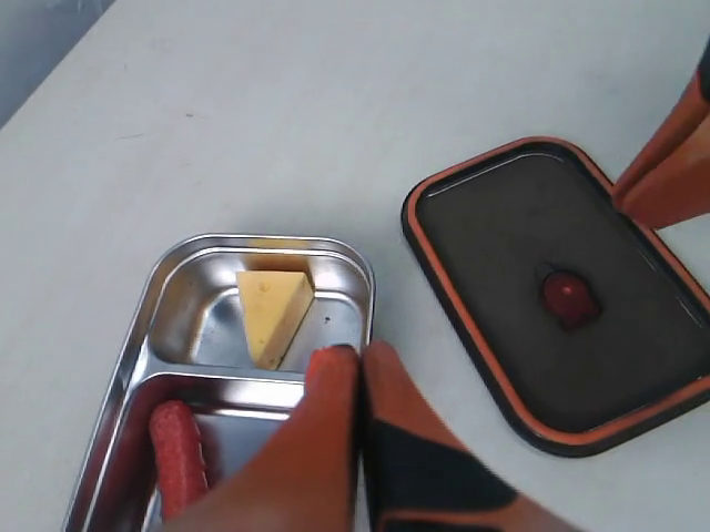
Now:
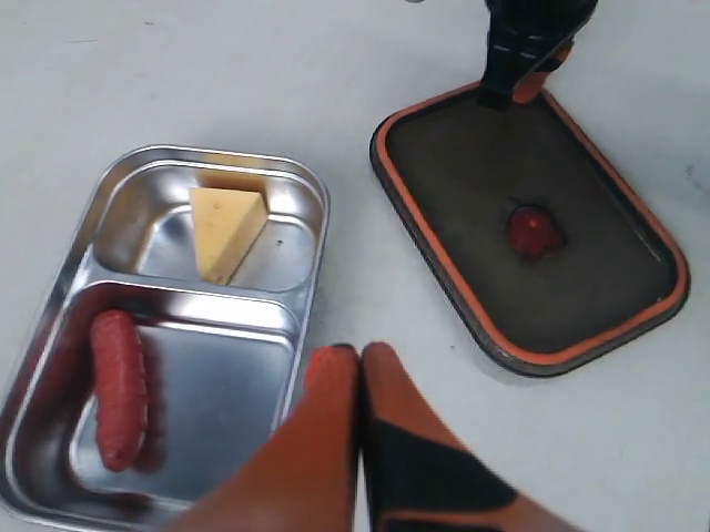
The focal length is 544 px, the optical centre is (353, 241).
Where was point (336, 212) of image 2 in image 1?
[380, 283]
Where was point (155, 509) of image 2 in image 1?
out of view
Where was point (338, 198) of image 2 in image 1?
[381, 270]
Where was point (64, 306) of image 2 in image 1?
[125, 400]
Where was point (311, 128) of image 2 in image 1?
[348, 202]
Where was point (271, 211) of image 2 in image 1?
[316, 288]
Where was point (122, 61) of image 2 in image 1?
[167, 156]
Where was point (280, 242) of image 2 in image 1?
[327, 319]
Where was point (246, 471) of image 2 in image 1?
on the gripper
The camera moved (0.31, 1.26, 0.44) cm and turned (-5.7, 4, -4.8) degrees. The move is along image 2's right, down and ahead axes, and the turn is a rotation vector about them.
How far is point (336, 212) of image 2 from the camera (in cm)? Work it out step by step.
Match in image 1: (380, 283)
Lens distortion: small
With the camera's turn undone = (380, 283) rotated by (5.7, -4, 4.8) degrees = (341, 229)
Parallax in y = 229 - 212 = 17 px
Pixels from centre = 229 - 241 = -12 px
Depth = (focal length · move down - pixels from centre · move ahead) / parallax = (544 · 1.26 - (-12) · 0.44) / 17 = (685.44 - (-5.28)) / 17 = 690.72 / 17 = 40.6 cm
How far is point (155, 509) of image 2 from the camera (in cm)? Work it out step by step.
Match in image 1: out of view, so can't triangulate
Depth by eye ≈ 31.3 cm
